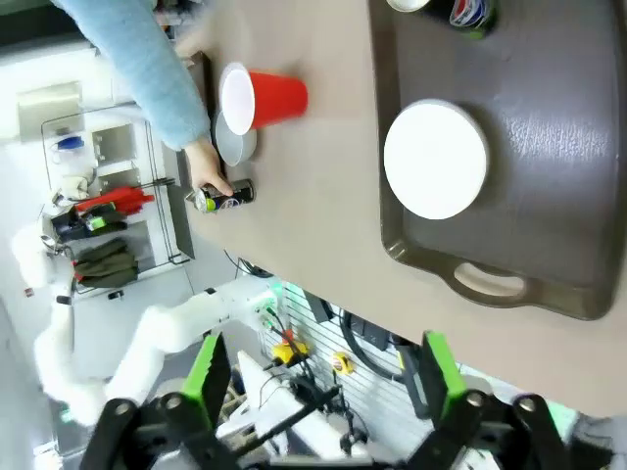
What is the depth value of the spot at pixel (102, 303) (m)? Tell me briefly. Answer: Along the camera's viewing axis, the spot at pixel (102, 303) is 3.855 metres out.
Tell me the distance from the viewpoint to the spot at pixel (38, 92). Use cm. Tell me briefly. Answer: The camera sees the spot at pixel (38, 92) at a depth of 264.8 centimetres.
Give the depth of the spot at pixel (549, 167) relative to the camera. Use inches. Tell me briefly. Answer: From the viewpoint of this photo, the spot at pixel (549, 167) is 11.0 inches away.
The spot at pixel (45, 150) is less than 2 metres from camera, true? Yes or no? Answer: no
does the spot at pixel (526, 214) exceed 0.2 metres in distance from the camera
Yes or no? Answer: yes
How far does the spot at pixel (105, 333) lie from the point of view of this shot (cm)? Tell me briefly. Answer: The spot at pixel (105, 333) sits 394.6 centimetres from the camera.
